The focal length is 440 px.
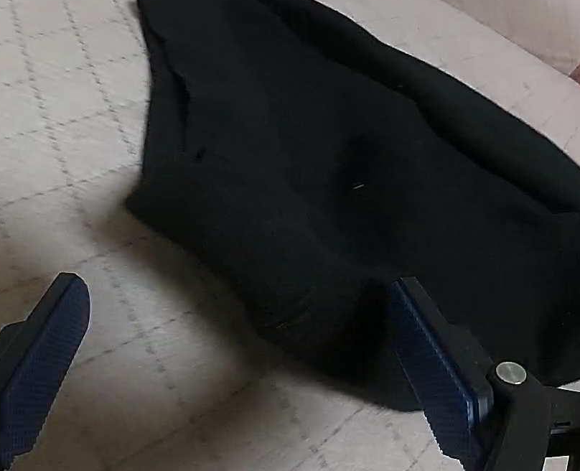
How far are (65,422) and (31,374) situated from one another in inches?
2.35

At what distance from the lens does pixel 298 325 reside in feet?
0.435

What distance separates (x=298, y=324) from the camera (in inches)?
5.21

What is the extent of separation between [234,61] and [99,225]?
0.403 ft

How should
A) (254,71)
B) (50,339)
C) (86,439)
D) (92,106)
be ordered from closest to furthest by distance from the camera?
(50,339) < (86,439) < (92,106) < (254,71)

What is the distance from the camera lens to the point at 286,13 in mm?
249

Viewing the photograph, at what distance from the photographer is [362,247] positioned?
0.199 metres

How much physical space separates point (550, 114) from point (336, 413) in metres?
0.438

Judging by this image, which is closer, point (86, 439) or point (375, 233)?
point (86, 439)

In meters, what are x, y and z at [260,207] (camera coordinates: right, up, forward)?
(-0.010, 0.009, 0.145)

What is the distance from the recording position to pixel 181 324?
6.14 inches

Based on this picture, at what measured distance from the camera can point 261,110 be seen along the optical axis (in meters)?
0.215

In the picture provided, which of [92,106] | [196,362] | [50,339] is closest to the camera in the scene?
[50,339]

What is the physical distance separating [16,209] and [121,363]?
2.88 inches

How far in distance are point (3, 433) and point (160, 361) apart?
8.7cm

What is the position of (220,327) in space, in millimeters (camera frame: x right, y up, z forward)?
(-25, -35, 162)

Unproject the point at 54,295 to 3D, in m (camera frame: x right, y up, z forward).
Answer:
(-0.055, -0.016, 0.094)

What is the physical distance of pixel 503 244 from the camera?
221 millimetres

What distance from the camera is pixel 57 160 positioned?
16.7cm

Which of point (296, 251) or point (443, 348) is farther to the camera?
point (296, 251)

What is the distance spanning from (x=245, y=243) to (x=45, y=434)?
9.1 cm

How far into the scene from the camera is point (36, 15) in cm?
20.3

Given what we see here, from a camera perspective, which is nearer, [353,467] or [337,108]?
[353,467]
